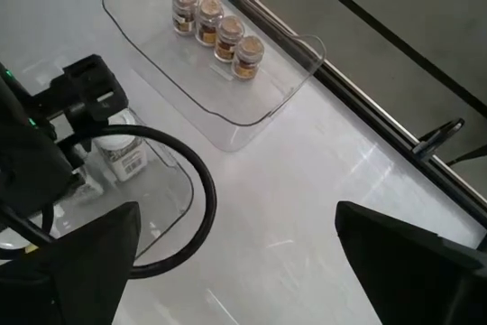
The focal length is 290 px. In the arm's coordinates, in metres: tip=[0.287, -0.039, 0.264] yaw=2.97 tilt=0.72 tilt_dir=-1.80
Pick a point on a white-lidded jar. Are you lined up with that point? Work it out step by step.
White-lidded jar: pixel (123, 148)
Where the gripper would land if it went straight down: (210, 255)
Offset right in the picture ~ -0.093 m
Offset up in the picture ~ 0.097 m
Picture right, in the arm's axes = (cos(yaw), sin(yaw)) = (cos(2.97), sin(2.97)) = (-0.985, 0.171)
Picture up, in the arm's axes = (-sin(yaw), cos(yaw)) = (-0.171, -0.985)
Move = offset right * picture right + offset up * picture up = -0.093 * (-0.985, 0.171) + 0.097 * (-0.171, -0.985) = (0.075, -0.111) m
New position = tip + move = (0.287, -0.039) + (0.075, -0.111) = (0.362, -0.150) m
Distance to move = sqrt(0.075**2 + (-0.111)**2) = 0.134 m
Lined up (within 0.02 m)? 0.134 >= 0.02, so no
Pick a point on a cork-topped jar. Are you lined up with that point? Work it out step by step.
Cork-topped jar: pixel (205, 21)
Where the gripper would land if it went straight down: (210, 255)
Offset right in the picture ~ -0.012 m
Offset up in the picture ~ 0.321 m
Picture right, in the arm's axes = (cos(yaw), sin(yaw)) = (cos(2.97), sin(2.97)) = (-0.985, 0.171)
Picture up, in the arm's axes = (-sin(yaw), cos(yaw)) = (-0.171, -0.985)
Move = offset right * picture right + offset up * picture up = -0.012 * (-0.985, 0.171) + 0.321 * (-0.171, -0.985) = (-0.043, -0.318) m
New position = tip + move = (0.287, -0.039) + (-0.043, -0.318) = (0.244, -0.357) m
Distance to move = sqrt((-0.043)**2 + (-0.318)**2) = 0.321 m
Lined up (within 0.02 m)? 0.321 >= 0.02, so no
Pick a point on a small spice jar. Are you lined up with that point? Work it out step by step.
Small spice jar: pixel (249, 52)
Where the gripper would land if it went straight down: (210, 255)
Offset right in the picture ~ 0.049 m
Offset up in the picture ~ 0.261 m
Picture right, in the arm's axes = (cos(yaw), sin(yaw)) = (cos(2.97), sin(2.97)) = (-0.985, 0.171)
Picture up, in the arm's axes = (-sin(yaw), cos(yaw)) = (-0.171, -0.985)
Move = offset right * picture right + offset up * picture up = 0.049 * (-0.985, 0.171) + 0.261 * (-0.171, -0.985) = (-0.093, -0.249) m
New position = tip + move = (0.287, -0.039) + (-0.093, -0.249) = (0.194, -0.288) m
Distance to move = sqrt((-0.093)**2 + (-0.249)**2) = 0.266 m
Lined up (within 0.02 m)? 0.266 >= 0.02, so no
